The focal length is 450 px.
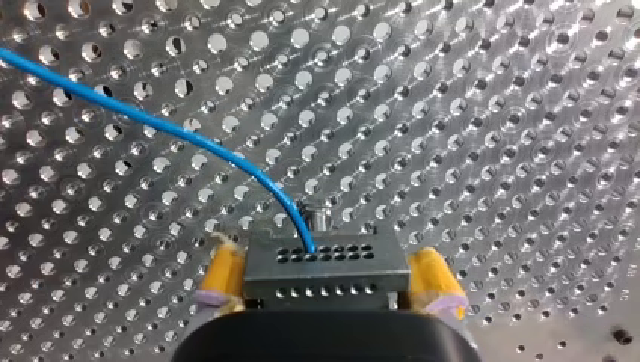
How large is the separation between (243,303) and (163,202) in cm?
16.1

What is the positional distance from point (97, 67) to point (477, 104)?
0.618ft

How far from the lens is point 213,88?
22.4cm

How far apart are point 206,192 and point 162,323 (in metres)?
0.098

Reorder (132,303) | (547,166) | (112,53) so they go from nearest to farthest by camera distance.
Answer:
(112,53), (547,166), (132,303)

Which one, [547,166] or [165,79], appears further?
[547,166]

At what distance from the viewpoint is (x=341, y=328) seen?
0.082m

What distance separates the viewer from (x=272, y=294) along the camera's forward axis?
106 mm

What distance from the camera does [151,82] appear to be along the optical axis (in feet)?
0.726

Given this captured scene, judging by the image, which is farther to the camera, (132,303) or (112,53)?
(132,303)

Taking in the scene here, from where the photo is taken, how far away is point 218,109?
0.229 meters

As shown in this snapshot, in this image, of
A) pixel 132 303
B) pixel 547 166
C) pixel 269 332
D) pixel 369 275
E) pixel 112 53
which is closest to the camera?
pixel 269 332

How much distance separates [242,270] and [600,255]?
25.6 centimetres

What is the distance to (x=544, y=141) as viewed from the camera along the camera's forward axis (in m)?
0.246

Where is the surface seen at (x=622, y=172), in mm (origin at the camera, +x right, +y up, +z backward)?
(169, 12, -257)

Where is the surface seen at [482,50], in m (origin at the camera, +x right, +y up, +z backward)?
(0.078, 0.070, -0.223)

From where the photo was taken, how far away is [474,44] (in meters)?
0.222

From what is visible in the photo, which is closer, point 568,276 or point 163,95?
point 163,95

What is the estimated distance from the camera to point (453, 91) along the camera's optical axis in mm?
231

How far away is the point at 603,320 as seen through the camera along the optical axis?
0.306 metres

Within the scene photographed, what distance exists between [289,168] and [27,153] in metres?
0.134

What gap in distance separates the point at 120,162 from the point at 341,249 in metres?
0.174

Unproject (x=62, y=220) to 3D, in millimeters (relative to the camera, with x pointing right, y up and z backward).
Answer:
(-143, -15, -252)
